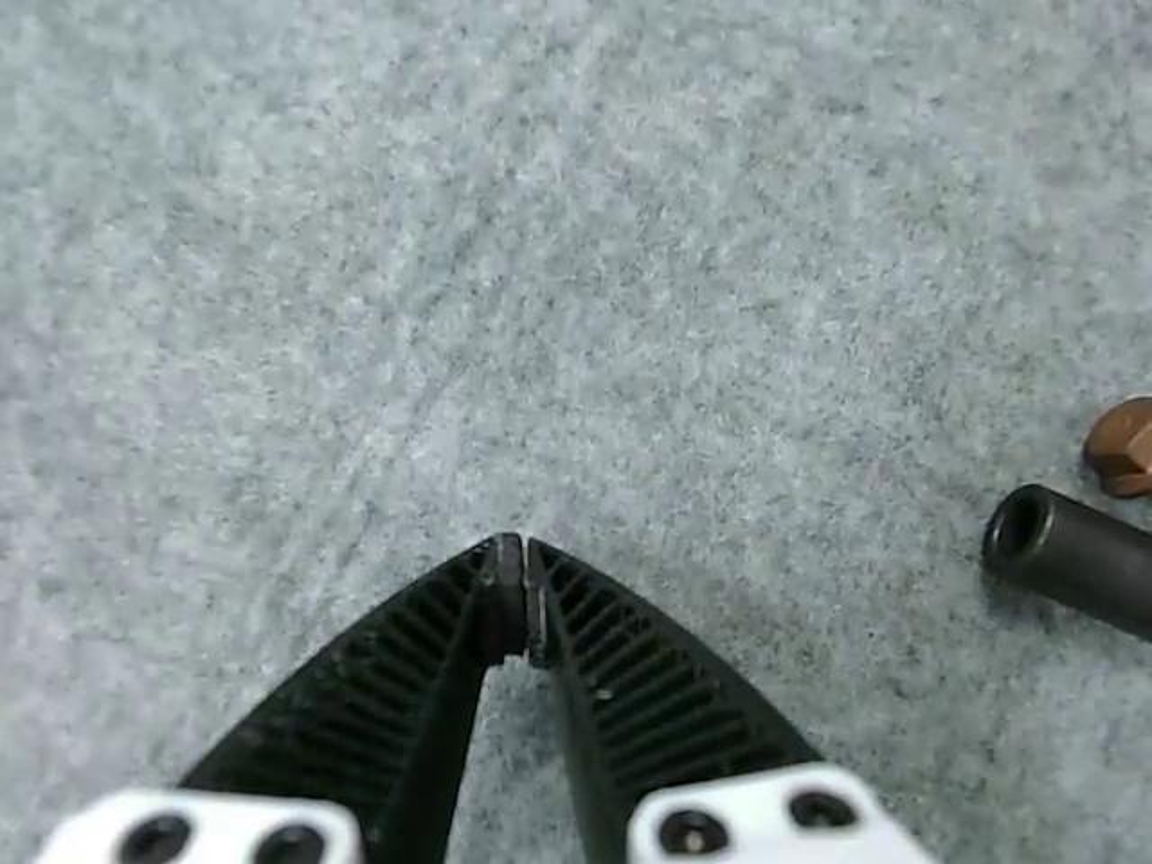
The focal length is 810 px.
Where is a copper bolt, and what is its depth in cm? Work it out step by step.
Pixel: (1118, 450)
Edge pixels: (1117, 407), (1117, 495)
Apparent size = 495 - 407 = 88 px
Real size ≈ 1.6 cm
Depth = focal length · real size / apparent size = 810 · 1.6 / 88 = 14.7 cm
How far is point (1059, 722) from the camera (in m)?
0.144
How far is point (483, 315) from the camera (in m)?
0.157
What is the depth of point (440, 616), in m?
0.111
